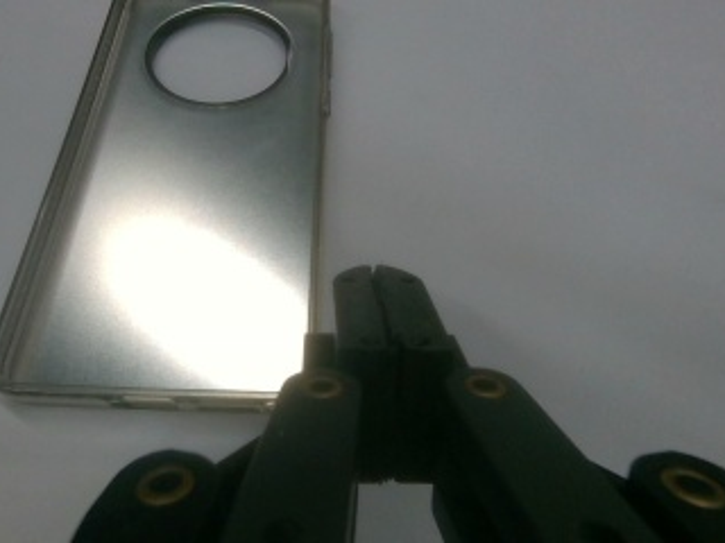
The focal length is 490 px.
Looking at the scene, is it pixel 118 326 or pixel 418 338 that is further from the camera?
pixel 118 326

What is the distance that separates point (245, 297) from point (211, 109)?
0.07 meters

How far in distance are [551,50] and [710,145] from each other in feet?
0.22

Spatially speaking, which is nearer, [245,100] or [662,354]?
[662,354]

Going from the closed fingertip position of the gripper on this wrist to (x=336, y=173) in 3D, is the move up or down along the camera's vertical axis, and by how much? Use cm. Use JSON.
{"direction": "up", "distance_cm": 3.9}

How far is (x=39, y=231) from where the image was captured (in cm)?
13.8

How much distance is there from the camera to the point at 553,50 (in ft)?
0.66

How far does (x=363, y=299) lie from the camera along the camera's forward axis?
86 millimetres

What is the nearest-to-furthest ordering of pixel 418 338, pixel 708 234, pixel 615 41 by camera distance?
1. pixel 418 338
2. pixel 708 234
3. pixel 615 41

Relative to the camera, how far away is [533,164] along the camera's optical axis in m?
0.17

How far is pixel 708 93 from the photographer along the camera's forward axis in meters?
0.20

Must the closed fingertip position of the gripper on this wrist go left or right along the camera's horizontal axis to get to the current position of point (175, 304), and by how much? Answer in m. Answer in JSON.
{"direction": "left", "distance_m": 0.052}

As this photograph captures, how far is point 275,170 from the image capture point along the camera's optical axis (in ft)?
0.52

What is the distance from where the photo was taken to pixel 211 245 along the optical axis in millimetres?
141

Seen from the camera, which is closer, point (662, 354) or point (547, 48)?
point (662, 354)

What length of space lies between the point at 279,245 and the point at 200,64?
0.283ft

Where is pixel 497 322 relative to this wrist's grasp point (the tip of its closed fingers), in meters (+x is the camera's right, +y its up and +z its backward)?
(0.036, -0.007, -0.027)

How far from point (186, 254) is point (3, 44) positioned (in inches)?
4.85

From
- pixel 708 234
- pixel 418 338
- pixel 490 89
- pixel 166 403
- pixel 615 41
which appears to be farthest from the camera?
pixel 615 41

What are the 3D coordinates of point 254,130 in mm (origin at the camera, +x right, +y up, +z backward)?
(-37, 48, -165)

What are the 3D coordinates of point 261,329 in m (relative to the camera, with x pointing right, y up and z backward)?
(-0.027, -0.015, -0.130)

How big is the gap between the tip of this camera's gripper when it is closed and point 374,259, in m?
0.03

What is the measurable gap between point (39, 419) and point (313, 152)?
109 mm

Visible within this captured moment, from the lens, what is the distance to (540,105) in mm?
185

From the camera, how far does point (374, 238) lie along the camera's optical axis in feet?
0.49

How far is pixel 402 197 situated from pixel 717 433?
10.4 centimetres

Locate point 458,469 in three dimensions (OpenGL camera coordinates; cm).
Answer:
(1.2, -2.5, -6.2)
